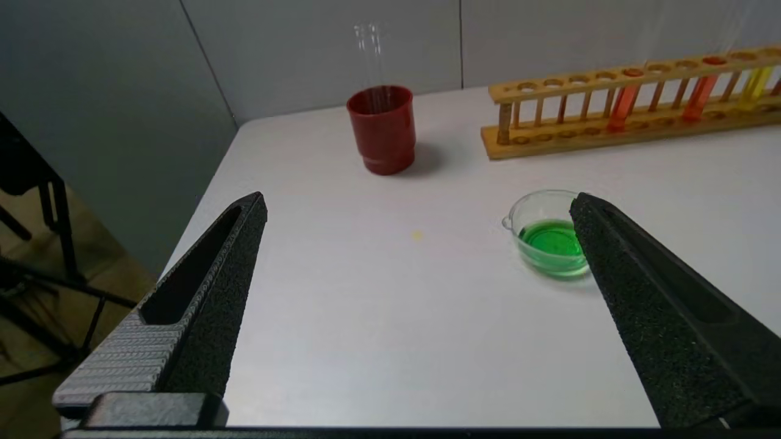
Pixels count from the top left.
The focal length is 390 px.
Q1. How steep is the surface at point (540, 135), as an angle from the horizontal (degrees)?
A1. 5°

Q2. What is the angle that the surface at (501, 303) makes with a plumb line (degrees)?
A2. 90°

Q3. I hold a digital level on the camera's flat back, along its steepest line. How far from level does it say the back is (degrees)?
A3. 47°

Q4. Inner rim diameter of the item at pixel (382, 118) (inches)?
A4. 3 inches

